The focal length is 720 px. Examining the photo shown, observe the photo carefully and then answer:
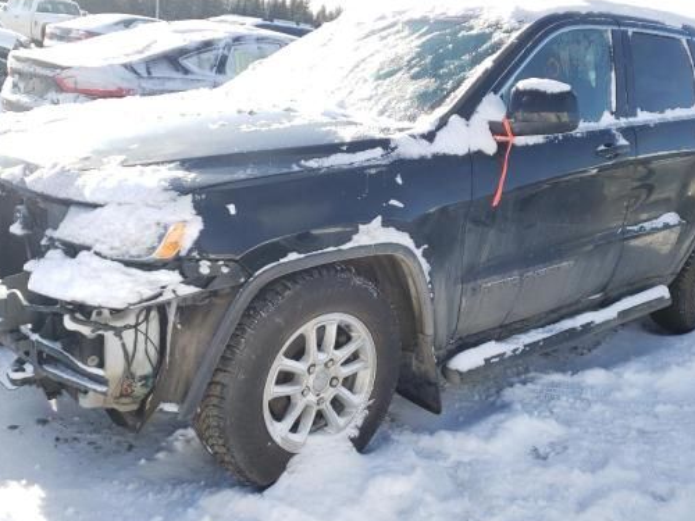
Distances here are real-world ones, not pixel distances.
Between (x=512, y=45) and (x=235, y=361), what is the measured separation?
72.0 inches

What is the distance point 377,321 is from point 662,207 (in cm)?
204

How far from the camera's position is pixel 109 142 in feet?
8.56

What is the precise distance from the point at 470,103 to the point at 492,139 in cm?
17

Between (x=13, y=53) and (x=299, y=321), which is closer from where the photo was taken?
(x=299, y=321)

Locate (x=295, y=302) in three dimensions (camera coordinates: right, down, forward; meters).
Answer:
(-0.18, 0.14, 2.47)

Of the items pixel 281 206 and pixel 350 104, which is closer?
pixel 281 206

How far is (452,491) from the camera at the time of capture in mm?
2732

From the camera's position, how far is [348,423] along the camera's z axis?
112 inches

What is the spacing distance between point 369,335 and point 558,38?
1.67 metres

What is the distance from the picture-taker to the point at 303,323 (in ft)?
8.30

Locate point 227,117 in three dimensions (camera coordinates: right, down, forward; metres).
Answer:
(-0.50, -0.60, 2.99)

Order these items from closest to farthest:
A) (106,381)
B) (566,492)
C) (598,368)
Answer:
(106,381), (566,492), (598,368)

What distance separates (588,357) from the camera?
4.15m

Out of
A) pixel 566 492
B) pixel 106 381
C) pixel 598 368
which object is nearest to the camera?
pixel 106 381

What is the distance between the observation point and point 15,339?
2.42 meters

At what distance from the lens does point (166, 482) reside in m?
2.66

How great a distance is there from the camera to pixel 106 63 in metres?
6.43

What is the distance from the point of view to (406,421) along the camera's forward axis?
3238 millimetres

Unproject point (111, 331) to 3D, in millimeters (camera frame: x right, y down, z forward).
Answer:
(-718, 216, 2201)

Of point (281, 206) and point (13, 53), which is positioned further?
point (13, 53)

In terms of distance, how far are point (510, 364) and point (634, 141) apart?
131 cm

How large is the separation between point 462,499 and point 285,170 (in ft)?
4.51
